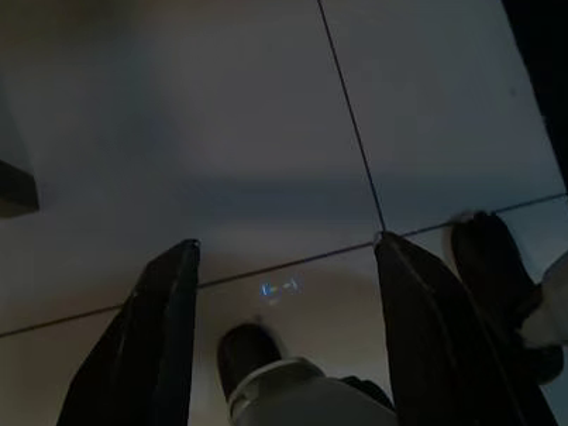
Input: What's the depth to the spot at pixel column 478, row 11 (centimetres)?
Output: 67.8
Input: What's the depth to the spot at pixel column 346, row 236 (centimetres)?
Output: 64.2
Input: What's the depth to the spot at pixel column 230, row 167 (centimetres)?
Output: 63.4
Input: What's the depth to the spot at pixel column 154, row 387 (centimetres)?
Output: 7.4
